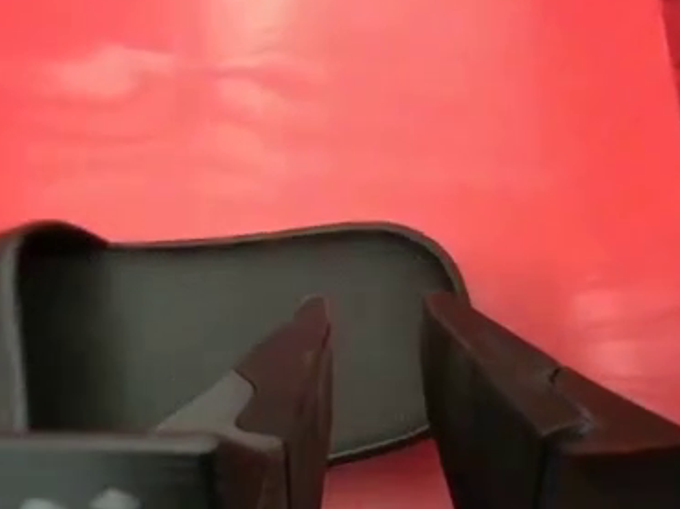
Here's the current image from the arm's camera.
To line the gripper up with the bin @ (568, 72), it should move 9.3 cm to the right and 2.7 cm up.
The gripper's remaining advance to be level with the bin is 16.3 cm.
